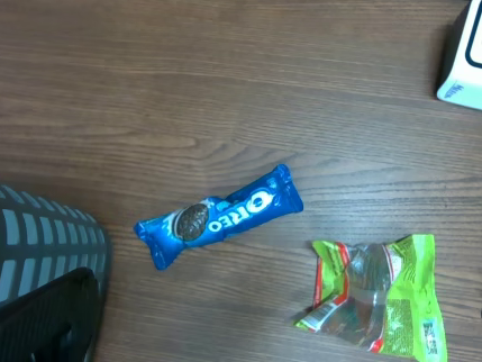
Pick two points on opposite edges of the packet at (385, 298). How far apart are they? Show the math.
Physical size ≈ 14.2 cm
Edge pixels: (315, 298), (436, 298)
Size in the image = 436 - 315 = 121 px
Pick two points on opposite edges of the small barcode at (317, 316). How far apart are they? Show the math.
Physical size ≈ 3.8 cm
Edge pixels: (308, 326), (333, 301)
Size in the image = √((333 - 308)² + (326 - 301)²) = 35 px
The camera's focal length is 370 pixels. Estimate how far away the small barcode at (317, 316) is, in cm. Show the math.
Distance = focal length · physical size / size in the image = 370 · 3.8 / 35 = 40.2 cm
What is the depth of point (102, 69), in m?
0.49
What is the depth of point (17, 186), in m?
0.46
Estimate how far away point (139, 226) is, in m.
0.42
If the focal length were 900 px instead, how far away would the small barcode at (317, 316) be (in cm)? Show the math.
Distance = focal length · physical size / size in the image = 900 · 3.8 / 35 = 97.7 cm
